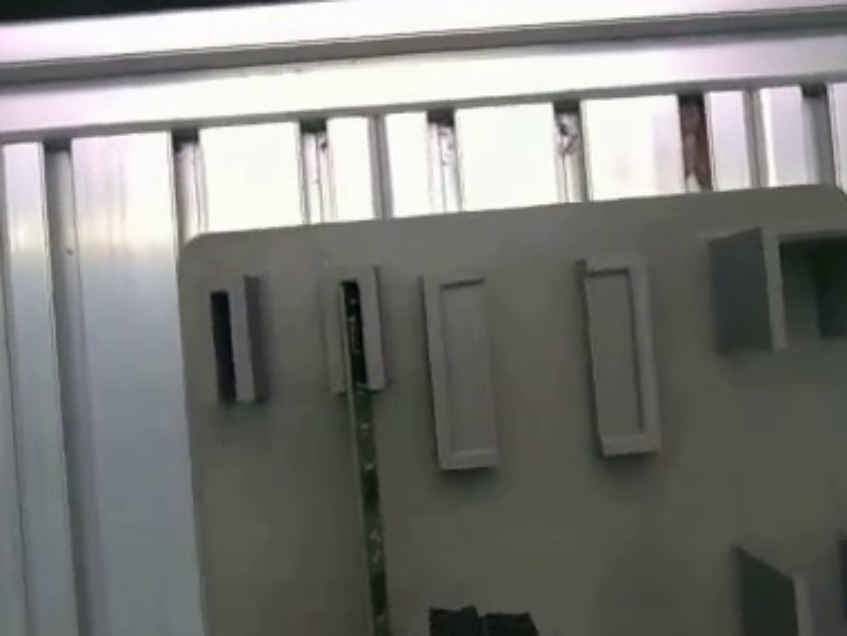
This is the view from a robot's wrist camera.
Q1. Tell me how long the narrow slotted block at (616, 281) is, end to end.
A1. 0.057 meters

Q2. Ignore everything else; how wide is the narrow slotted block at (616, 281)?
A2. 0.018 meters

